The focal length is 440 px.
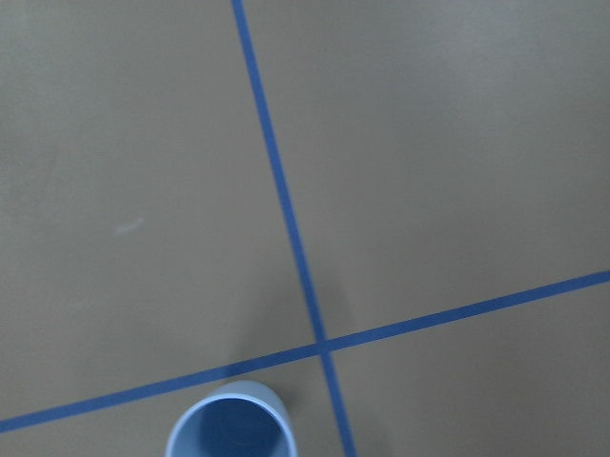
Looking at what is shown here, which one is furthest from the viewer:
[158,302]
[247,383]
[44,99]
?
[44,99]

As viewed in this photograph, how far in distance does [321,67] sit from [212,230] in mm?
168

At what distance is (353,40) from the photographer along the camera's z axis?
0.384 meters

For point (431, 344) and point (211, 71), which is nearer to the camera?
point (431, 344)

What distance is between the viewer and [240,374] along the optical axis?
0.345m

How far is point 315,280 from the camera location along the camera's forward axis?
35.5 centimetres

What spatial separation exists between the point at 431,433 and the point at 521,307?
12.2 centimetres

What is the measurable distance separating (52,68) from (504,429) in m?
0.475

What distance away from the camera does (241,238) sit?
36.0cm

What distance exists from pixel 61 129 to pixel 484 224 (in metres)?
0.361

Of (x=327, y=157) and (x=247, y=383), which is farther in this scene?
(x=327, y=157)

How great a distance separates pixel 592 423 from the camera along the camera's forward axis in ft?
1.115

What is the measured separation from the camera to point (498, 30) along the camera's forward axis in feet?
1.263

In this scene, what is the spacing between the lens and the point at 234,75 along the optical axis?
380 millimetres

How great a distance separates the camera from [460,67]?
38.0 centimetres

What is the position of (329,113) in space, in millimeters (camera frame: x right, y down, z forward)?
(20, -99, 375)

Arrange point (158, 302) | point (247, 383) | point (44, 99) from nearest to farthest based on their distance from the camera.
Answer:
point (247, 383) → point (158, 302) → point (44, 99)

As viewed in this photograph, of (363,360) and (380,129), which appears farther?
(380,129)

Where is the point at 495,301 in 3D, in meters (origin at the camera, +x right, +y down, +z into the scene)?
(0.151, 0.056, 0.352)

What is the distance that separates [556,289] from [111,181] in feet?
1.221

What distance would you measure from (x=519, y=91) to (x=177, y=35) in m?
0.298

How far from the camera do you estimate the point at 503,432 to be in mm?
339

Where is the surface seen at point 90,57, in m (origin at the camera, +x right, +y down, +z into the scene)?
(-0.186, -0.150, 0.383)
